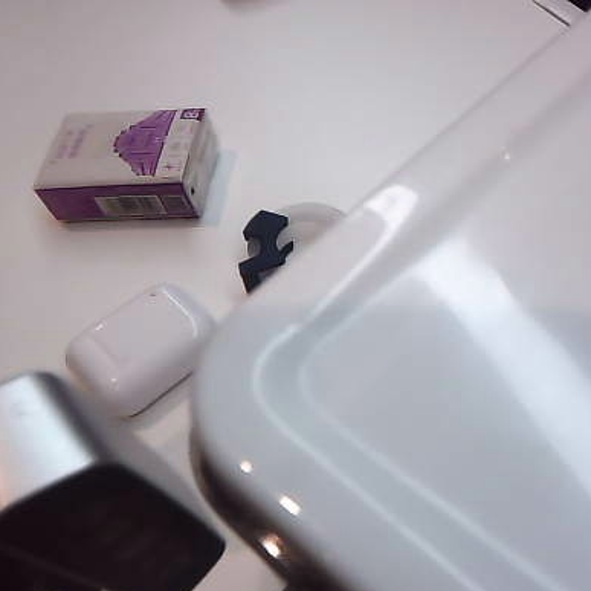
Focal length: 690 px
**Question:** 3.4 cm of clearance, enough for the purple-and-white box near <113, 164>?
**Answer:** nope

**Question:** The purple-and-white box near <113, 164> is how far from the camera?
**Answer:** Its depth is about 32.5 cm.

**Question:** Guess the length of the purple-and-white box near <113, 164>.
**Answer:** It measures roughly 8.1 cm.

